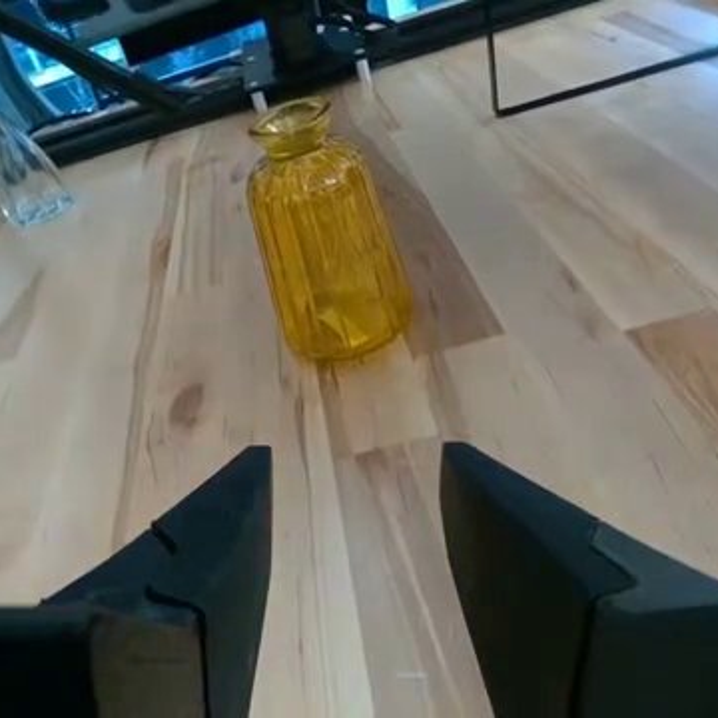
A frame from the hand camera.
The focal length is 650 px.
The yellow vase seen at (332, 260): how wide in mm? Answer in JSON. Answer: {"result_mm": 57}
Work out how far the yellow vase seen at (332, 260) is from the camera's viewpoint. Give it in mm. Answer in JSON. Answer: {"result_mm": 278}
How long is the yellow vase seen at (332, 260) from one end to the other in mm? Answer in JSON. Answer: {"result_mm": 114}
